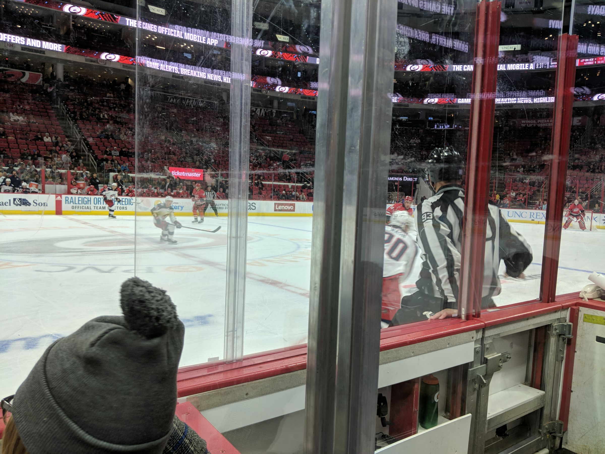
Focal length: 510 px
need width of the glass panel support post located at (x=558, y=164)
Give it in meters.
Answer:
0.09
Could you estimate how far the glass panel support post located at (x=558, y=164) is from the camera? Give it in meters.
Answer:
2.85
Quick question, how long is the glass panel support post located at (x=558, y=164)? Give it in meters.
Answer:
1.49
